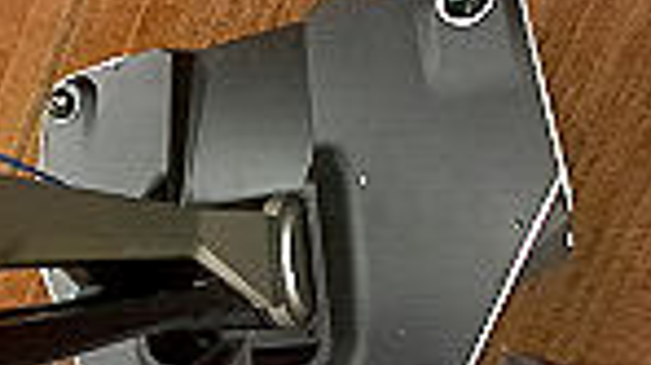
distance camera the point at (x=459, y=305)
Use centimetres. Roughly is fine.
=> 36
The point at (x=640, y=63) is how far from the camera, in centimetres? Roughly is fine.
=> 58
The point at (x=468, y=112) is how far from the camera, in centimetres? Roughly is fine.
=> 39
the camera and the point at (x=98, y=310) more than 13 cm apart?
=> yes
